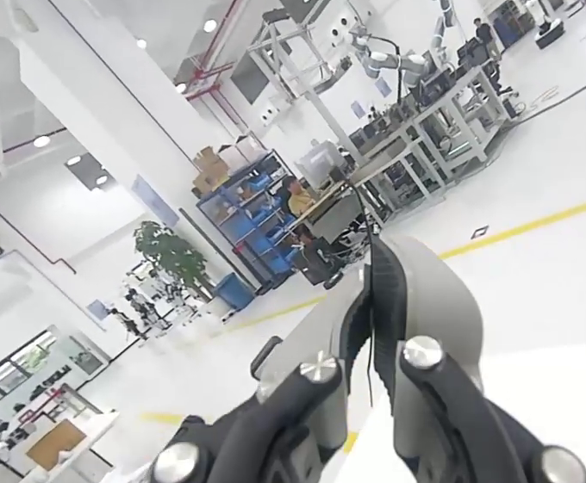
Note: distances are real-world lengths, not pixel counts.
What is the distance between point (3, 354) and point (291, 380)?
8.193m

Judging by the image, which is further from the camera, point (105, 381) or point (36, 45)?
point (105, 381)

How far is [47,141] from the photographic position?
7482mm

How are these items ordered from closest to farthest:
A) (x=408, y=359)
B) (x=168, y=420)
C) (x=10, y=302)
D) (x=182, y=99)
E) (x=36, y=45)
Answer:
(x=408, y=359) → (x=168, y=420) → (x=36, y=45) → (x=182, y=99) → (x=10, y=302)

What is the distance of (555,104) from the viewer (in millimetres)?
3524

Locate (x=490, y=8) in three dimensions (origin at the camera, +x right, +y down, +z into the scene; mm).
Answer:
(3025, -3552, 5511)

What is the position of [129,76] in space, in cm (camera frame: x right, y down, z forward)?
(-205.8, -216.8, 575.9)

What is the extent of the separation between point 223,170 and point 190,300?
7.656 ft

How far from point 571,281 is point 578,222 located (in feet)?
1.581

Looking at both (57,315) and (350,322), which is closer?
(350,322)

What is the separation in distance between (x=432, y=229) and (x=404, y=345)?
338.3cm

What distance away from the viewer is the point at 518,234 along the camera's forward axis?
2136mm

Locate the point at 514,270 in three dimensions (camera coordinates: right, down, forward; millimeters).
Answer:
(1196, 158, 1861)

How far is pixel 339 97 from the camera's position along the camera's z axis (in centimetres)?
470.9

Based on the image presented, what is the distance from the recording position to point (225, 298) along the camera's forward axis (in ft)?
19.148

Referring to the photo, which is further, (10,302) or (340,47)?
(10,302)

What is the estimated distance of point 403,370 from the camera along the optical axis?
7.8cm

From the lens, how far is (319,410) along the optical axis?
8.3 centimetres

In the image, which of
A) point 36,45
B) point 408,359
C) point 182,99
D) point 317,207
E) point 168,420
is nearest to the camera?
point 408,359

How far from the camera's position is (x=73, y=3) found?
557.9 cm

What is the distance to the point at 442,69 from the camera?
145.26 inches

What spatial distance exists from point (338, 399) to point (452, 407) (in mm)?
27

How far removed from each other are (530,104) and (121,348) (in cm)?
712.0
